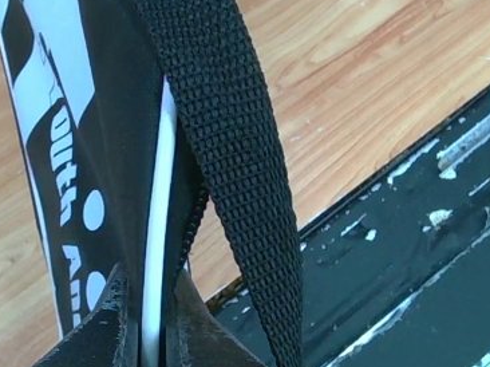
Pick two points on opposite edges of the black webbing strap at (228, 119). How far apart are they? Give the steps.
Physical size: about 1.7 cm
Opposite edges: (188, 137), (269, 103)
Size in pixels = sqrt((269 - 188)^2 + (137 - 103)^2) = 88 px
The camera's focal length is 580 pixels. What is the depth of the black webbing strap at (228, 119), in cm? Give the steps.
Depth = focal length * physical size / size in pixels = 580 * 1.7 / 88 = 11.2 cm
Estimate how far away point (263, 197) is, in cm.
10.9
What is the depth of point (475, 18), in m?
0.356
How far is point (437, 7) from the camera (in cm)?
35.4
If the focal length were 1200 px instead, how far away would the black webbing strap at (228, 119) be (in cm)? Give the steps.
Depth = focal length * physical size / size in pixels = 1200 * 1.7 / 88 = 23.2 cm
